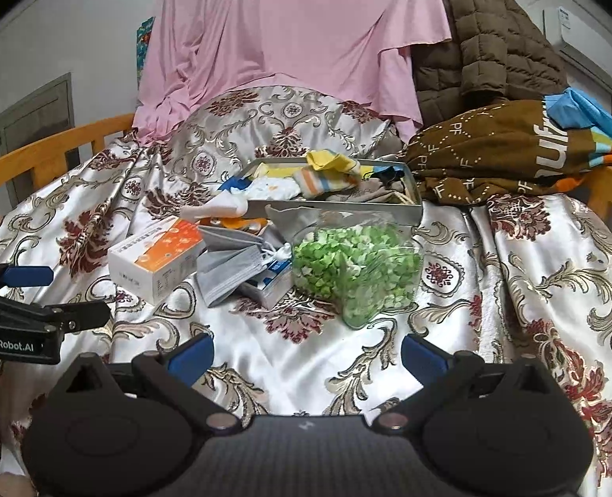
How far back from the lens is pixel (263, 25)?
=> around 33.9 inches
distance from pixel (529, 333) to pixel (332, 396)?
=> around 7.0 inches
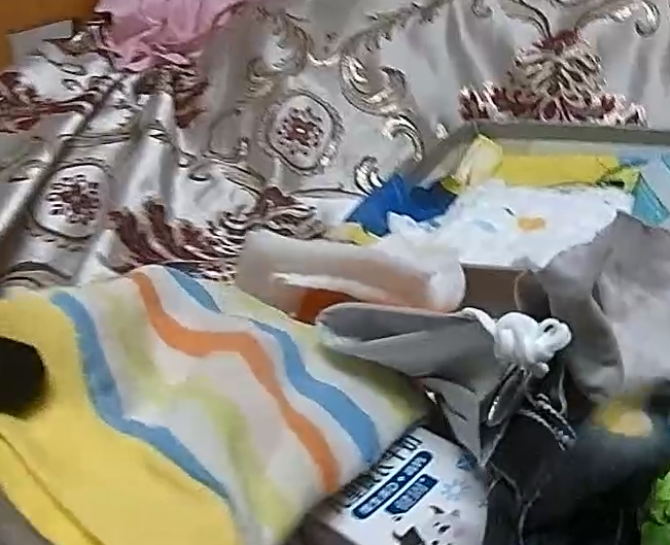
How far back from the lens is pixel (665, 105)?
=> around 21.3 inches
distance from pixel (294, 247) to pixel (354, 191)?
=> around 9.1 inches
